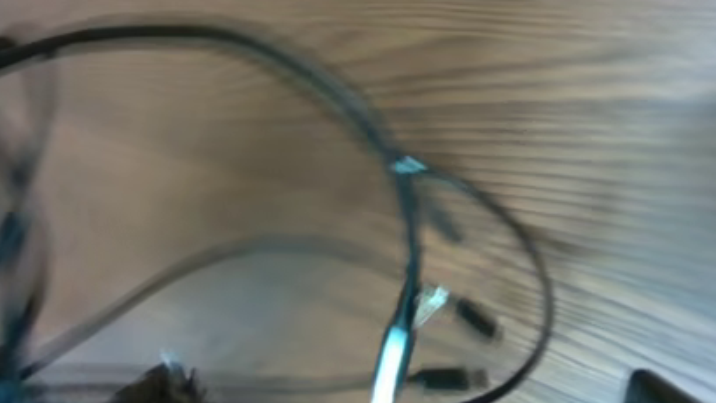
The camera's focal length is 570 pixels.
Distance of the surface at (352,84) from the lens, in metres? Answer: 0.385
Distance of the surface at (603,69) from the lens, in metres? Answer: 0.270
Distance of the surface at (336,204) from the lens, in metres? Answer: 0.415
